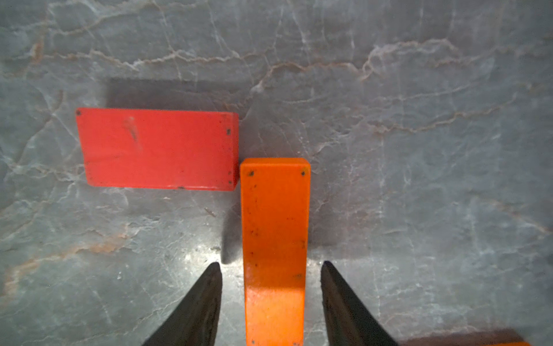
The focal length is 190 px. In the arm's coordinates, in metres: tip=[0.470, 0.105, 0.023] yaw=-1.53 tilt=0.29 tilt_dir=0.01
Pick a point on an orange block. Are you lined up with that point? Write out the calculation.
Orange block: at (275, 279)
Spot straight below the gripper: (273, 277)
Gap right in the image: about 0.001 m
Gap up in the image: about 0.010 m
Image right, in the arm's axes = (cos(yaw), sin(yaw)) = (cos(-1.53), sin(-1.53)) = (0.041, -0.999)
Image up, in the arm's axes = (-sin(yaw), cos(yaw)) = (0.999, 0.041)
Move = gap right * image right + gap up * image up = 0.001 * (0.041, -0.999) + 0.010 * (0.999, 0.041) = (0.010, -0.001) m
New position = tip + move = (0.470, 0.105) + (0.010, -0.001) = (0.480, 0.104) m
Length of the move = sqrt(0.010^2 + (-0.001)^2) = 0.010 m
Lined up (within 0.02 m)? 0.010 < 0.02, so yes
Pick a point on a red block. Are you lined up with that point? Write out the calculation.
Red block: at (145, 148)
Spot straight below the gripper: (273, 277)
Gap right in the image: about -0.052 m
Gap up in the image: about 0.060 m
Image right, in the arm's axes = (cos(yaw), sin(yaw)) = (cos(-1.53), sin(-1.53)) = (0.041, -0.999)
Image up, in the arm's axes = (-sin(yaw), cos(yaw)) = (0.999, 0.041)
Move = gap right * image right + gap up * image up = -0.052 * (0.041, -0.999) + 0.060 * (0.999, 0.041) = (0.058, 0.054) m
New position = tip + move = (0.470, 0.105) + (0.058, 0.054) = (0.528, 0.159) m
Length of the move = sqrt(0.058^2 + 0.054^2) = 0.079 m
Lined up (within 0.02 m)? 0.079 >= 0.02, so no
